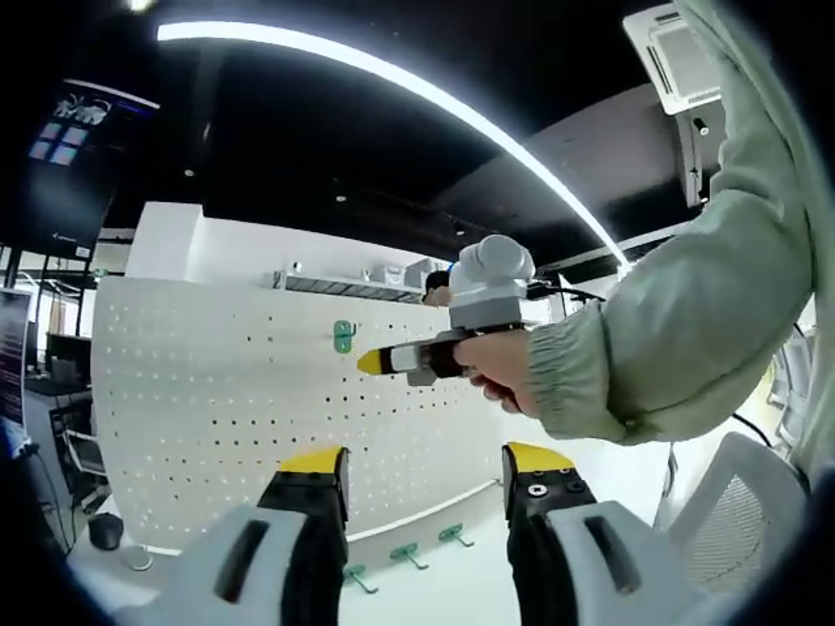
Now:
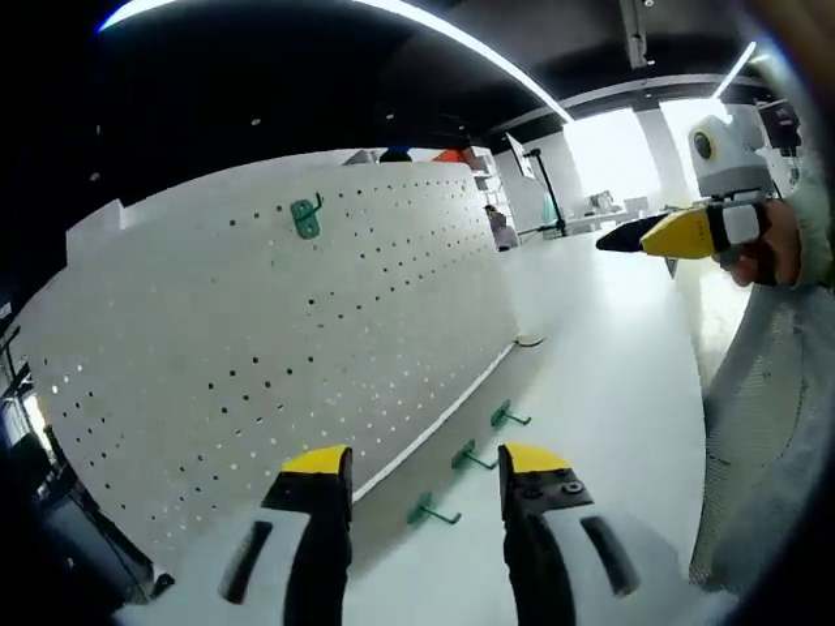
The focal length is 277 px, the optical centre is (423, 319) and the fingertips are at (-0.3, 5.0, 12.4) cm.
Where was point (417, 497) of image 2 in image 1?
[352, 567]
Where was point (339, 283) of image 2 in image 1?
[354, 392]
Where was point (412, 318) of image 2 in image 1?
[405, 436]
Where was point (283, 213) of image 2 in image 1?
[328, 326]
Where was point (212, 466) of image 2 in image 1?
[190, 471]
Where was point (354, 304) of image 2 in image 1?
[360, 411]
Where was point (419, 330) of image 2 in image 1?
[407, 447]
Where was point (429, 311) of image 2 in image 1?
[421, 434]
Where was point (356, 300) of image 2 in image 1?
[363, 409]
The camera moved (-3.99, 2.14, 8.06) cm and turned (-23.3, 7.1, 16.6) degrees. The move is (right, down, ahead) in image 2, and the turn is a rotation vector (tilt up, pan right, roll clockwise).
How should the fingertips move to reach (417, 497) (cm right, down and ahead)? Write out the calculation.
Match in image 1: (352, 567)
Lens distortion: too large to triangulate
Estimated depth ~ 26.1 cm
Right of the camera ~ -0.6 cm
Down from the camera ~ 19.8 cm
Offset = (right, down, depth) - fingertips = (-0.6, 19.8, 26.1) - (-0.3, 5.0, 12.4) = (-0.3, 14.8, 13.7) cm
Between the fingers? no
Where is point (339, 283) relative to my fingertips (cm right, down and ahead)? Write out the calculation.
Match in image 1: (354, 392)
Lens distortion: too large to triangulate
Estimated depth ~ 28.4 cm
Right of the camera ~ -8.9 cm
Down from the camera ~ -3.8 cm
Offset = (right, down, depth) - fingertips = (-8.9, -3.8, 28.4) - (-0.3, 5.0, 12.4) = (-8.6, -8.8, 16.0) cm
Between the fingers? no
